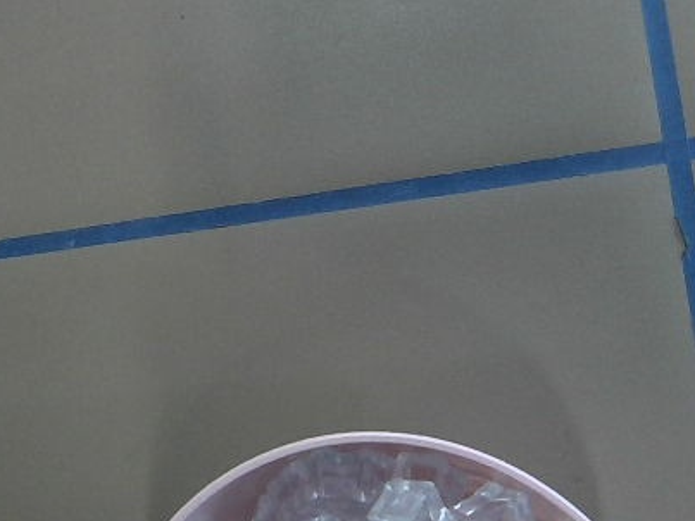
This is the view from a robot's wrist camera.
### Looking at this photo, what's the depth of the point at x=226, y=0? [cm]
Approximately 39.4 centimeters

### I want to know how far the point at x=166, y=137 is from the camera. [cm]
Approximately 39.4 centimeters

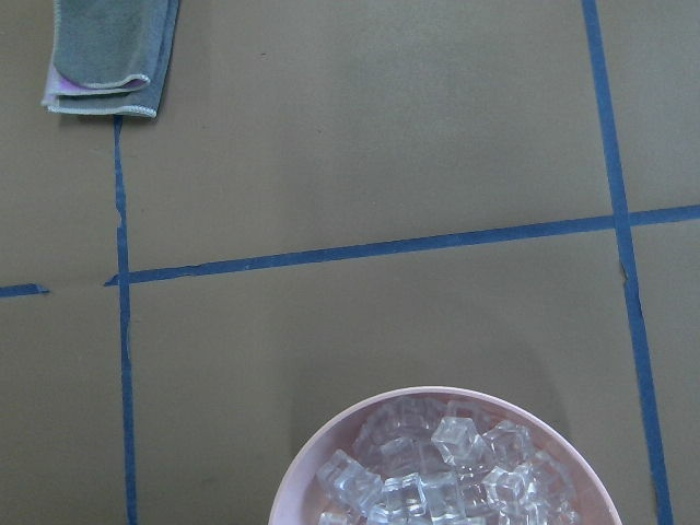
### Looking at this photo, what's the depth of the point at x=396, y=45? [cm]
Approximately 41.4 centimeters

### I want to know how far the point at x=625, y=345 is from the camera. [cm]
Approximately 36.1 centimeters

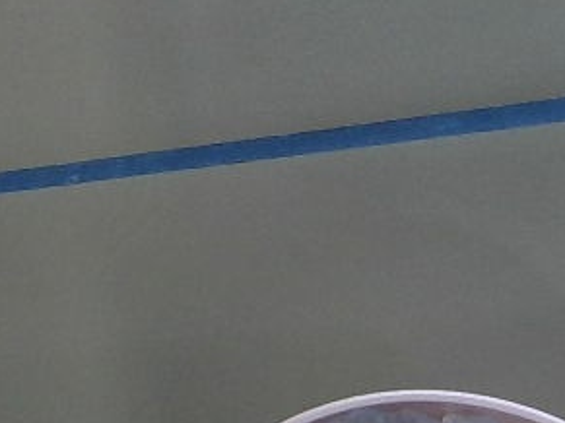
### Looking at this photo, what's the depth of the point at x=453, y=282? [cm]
Approximately 38.3 centimeters

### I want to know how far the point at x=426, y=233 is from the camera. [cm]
Approximately 38.6 centimeters

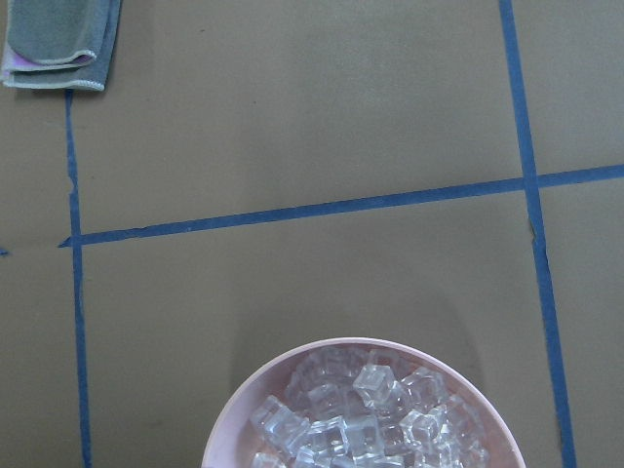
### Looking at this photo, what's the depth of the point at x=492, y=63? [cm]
Approximately 37.1 centimeters

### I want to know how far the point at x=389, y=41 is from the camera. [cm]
Approximately 38.7 centimeters

